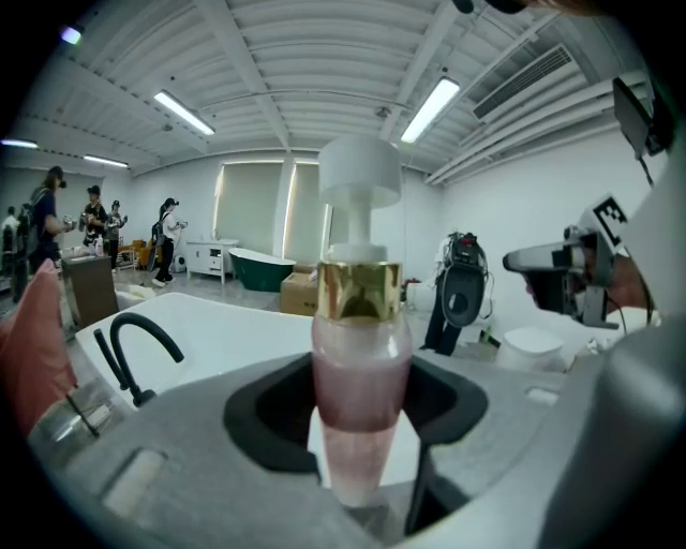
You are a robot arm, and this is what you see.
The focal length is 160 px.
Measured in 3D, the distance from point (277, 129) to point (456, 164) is 2.903 meters.
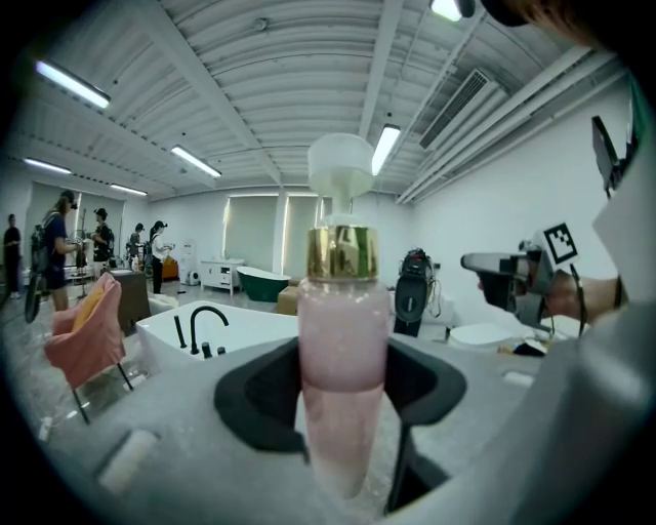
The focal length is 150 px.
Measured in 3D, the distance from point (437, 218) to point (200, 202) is 5.942 meters.
